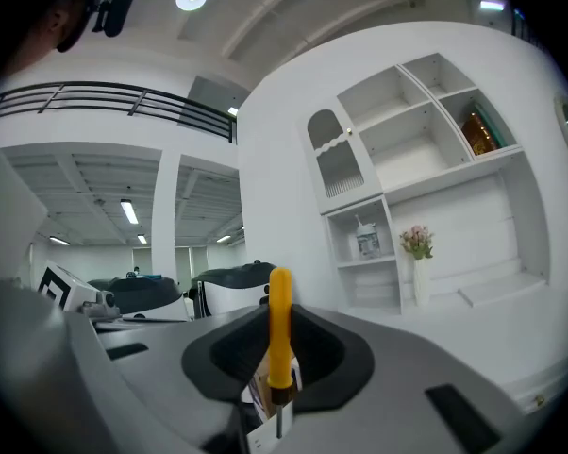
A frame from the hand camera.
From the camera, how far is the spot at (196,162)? Approx. 61.1 inches
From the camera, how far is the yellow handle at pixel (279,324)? Approx. 3.9 inches
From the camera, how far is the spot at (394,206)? Approx. 25.9 inches
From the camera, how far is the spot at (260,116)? Approx. 62.8 inches
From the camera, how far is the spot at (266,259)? Approx. 53.7 inches
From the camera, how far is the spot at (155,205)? Approx. 41.8 inches
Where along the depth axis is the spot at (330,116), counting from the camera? Approx. 26.1 inches
